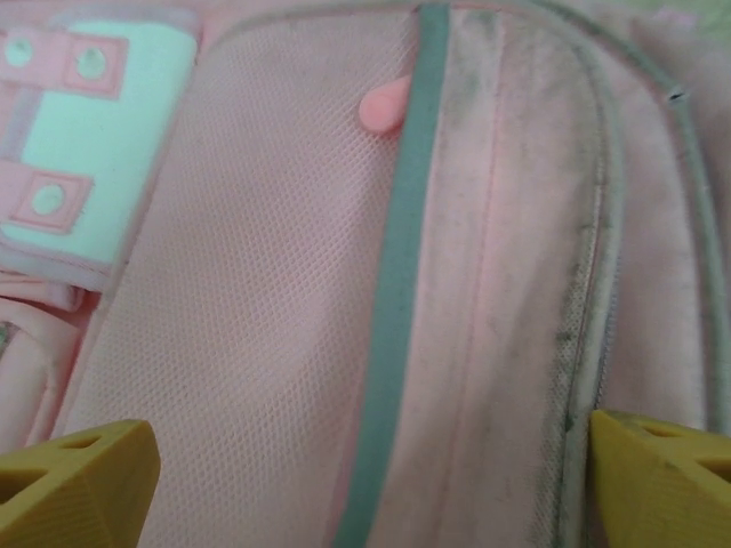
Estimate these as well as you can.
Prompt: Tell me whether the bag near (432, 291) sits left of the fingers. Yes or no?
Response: No.

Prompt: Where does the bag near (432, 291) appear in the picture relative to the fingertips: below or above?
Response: Above.

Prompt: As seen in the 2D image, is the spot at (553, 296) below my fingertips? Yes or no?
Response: No.

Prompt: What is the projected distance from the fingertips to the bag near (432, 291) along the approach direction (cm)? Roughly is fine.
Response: 3 centimetres.

